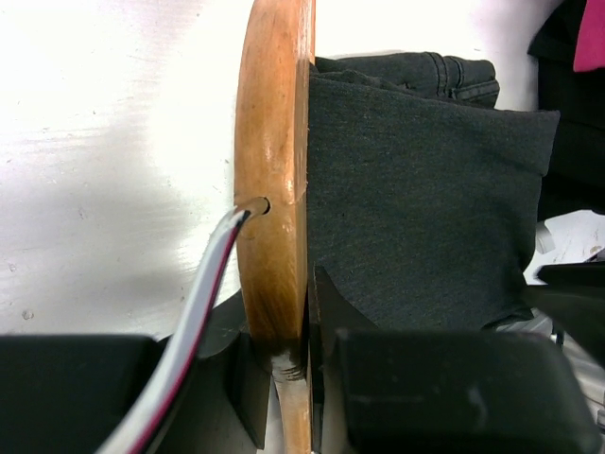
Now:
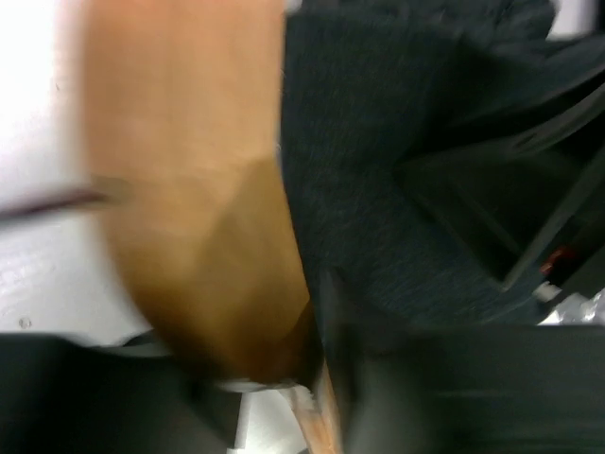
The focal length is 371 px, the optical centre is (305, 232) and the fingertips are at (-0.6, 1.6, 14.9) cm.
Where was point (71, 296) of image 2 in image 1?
[72, 294]
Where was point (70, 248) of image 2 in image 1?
[78, 251]
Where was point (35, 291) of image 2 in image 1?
[42, 286]
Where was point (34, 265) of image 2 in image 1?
[46, 261]
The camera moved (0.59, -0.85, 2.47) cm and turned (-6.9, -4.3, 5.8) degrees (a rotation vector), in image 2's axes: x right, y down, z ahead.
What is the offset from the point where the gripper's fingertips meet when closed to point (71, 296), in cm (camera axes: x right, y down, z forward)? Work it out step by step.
In image 1: (72, 294)
Lens distortion: small
Without the rotation = (72, 294) rotated by (6.9, 4.3, -5.8) degrees = (117, 268)
Parallax in x = 117 - 71 = 46 px
Pixels from centre = 117 - 305 = -188 px
Depth = (focal length * move right - pixels from centre * move ahead) / parallax = (371 * 0.59 - (-188) * 2.47) / 46 = (218.89 - (-464.36)) / 46 = 683.25 / 46 = 14.9 cm
Right of the camera ~ -9.6 cm
Down from the camera ~ 2.6 cm
Offset = (right, down, depth) - fingertips = (-9.6, 2.6, 14.9) - (-0.6, 1.6, 14.9) = (-9.0, 1.0, 0.0) cm
Between the fingers? no
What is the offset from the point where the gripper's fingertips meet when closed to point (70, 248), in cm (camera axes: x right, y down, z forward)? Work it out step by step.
In image 1: (78, 251)
Lens distortion: small
Without the rotation = (78, 251) rotated by (6.9, 4.3, -5.8) degrees = (116, 227)
Parallax in x = 116 - 70 = 46 px
Pixels from centre = 116 - 305 = -189 px
Depth = (focal length * move right - pixels from centre * move ahead) / parallax = (371 * 0.59 - (-189) * 2.47) / 46 = (218.89 - (-466.83)) / 46 = 685.72 / 46 = 14.9 cm
Right of the camera ~ -9.6 cm
Down from the camera ~ 0.7 cm
Offset = (right, down, depth) - fingertips = (-9.6, 0.7, 14.9) - (-0.6, 1.6, 14.9) = (-9.0, -0.9, 0.0) cm
Between the fingers? no
